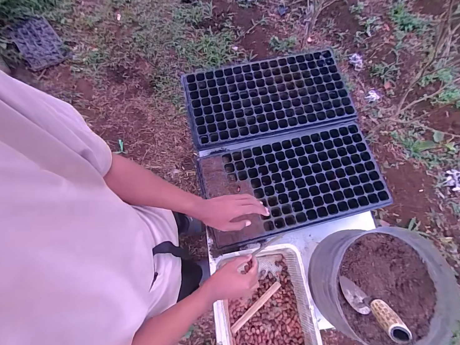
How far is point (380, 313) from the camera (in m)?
0.393
